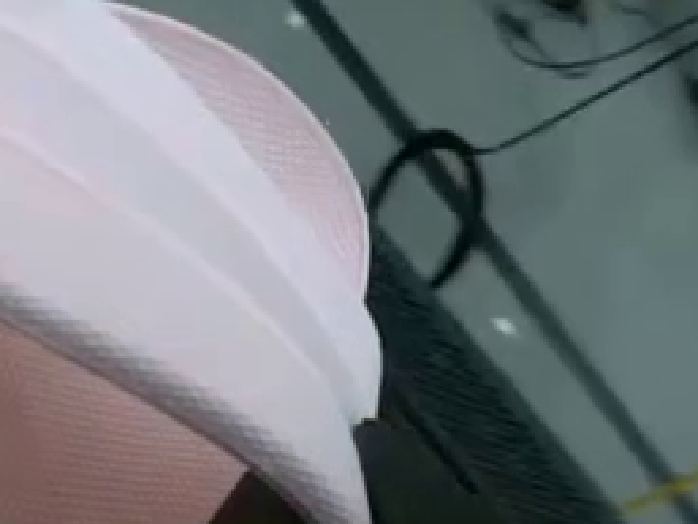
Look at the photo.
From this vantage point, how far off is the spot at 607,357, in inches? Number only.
83.8
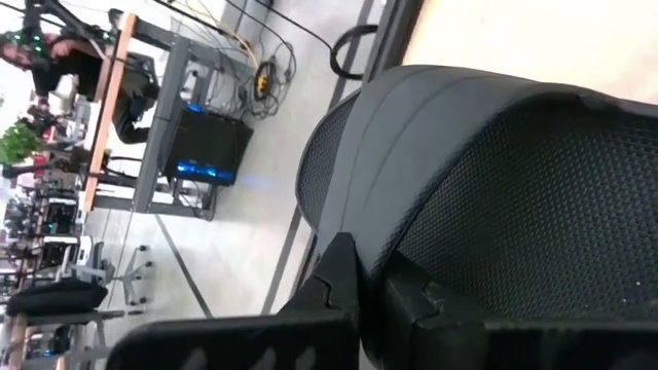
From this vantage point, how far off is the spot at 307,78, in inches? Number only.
79.7
